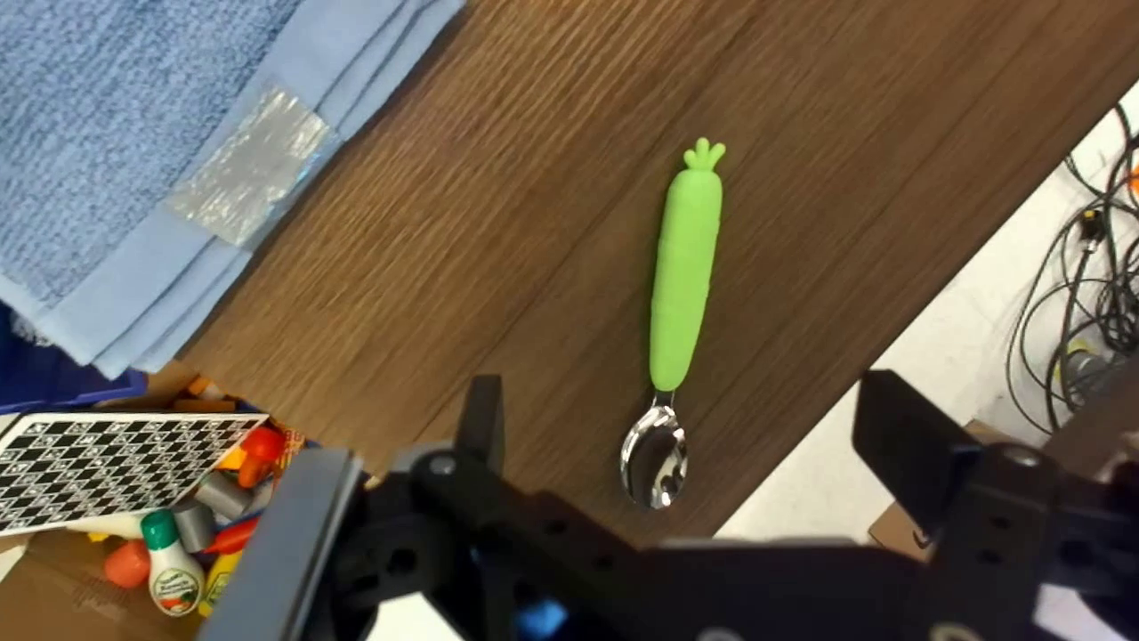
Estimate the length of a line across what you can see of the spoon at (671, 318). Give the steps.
Physical span ~ 15.3 cm
Edges: (647, 507), (694, 147)
Span in the image = sqrt((694 - 647)**2 + (507 - 147)**2) = 363 px
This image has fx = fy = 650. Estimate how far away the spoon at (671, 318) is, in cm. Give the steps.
Distance = focal length * physical span / span in the image = 650 * 15.3 / 363 = 27.4 cm
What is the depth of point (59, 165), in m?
0.187
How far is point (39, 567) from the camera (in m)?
0.780
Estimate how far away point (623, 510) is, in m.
0.293
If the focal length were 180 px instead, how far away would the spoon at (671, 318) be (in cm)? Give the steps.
Distance = focal length * physical span / span in the image = 180 * 15.3 / 363 = 7.6 cm
